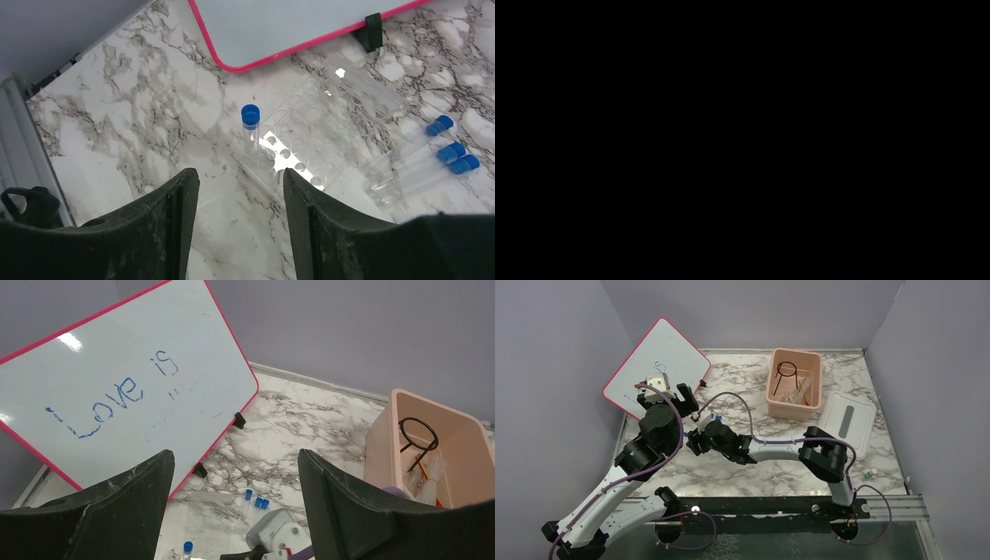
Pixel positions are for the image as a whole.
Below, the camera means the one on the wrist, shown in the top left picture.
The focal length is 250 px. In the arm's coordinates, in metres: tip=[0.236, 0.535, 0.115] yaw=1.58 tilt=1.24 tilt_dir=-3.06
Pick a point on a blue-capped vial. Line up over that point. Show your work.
Blue-capped vial: pixel (250, 125)
Spot straight below the gripper: (265, 197)
Gap right in the picture ≈ 0.003 m
Gap up in the picture ≈ 0.037 m
Picture right, in the arm's axes = (cos(yaw), sin(yaw)) = (cos(1.58), sin(1.58)) = (-0.009, 1.000)
Picture up, in the arm's axes = (-sin(yaw), cos(yaw)) = (-1.000, -0.009)
Move = gap right × picture right + gap up × picture up = 0.003 × (-0.009, 1.000) + 0.037 × (-1.000, -0.009) = (-0.037, 0.003) m
Goal = tip + move = (0.236, 0.535) + (-0.037, 0.003) = (0.199, 0.538) m
Distance to move = √((-0.037)² + 0.003²) = 0.037 m
Already lined up (within 0.02 m)? 0.037 ≥ 0.02, so no
